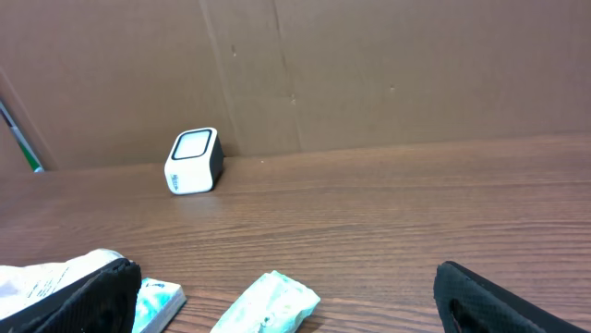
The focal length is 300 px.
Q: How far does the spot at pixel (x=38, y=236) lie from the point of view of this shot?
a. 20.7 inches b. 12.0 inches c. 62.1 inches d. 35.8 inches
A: a
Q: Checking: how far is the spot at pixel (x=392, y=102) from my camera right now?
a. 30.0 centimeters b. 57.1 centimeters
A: b
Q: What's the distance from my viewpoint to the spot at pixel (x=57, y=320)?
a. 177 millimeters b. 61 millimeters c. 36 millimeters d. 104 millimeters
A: b
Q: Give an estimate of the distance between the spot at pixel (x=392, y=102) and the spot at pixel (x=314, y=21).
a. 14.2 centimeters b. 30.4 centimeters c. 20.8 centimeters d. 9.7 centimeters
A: c
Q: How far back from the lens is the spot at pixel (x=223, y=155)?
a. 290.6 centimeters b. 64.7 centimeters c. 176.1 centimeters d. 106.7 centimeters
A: b
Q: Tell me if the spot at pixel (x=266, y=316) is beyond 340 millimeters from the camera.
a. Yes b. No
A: b
